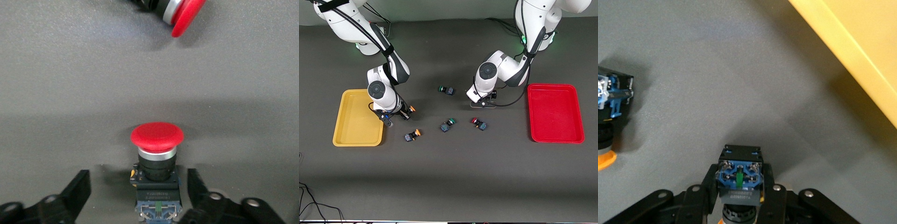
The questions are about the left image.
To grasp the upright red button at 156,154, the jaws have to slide right.
